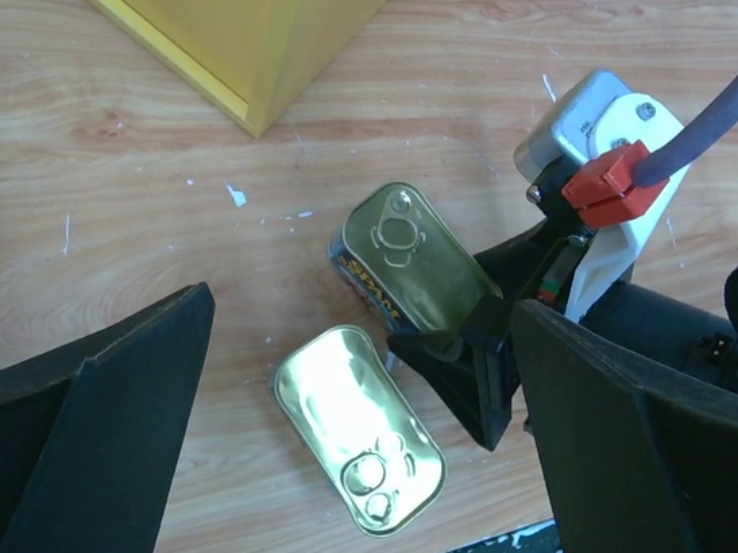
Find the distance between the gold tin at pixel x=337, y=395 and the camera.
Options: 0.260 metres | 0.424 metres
0.260 metres

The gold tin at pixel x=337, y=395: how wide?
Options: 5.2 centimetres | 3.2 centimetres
5.2 centimetres

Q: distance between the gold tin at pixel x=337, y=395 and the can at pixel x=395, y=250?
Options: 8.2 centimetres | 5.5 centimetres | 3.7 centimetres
8.2 centimetres

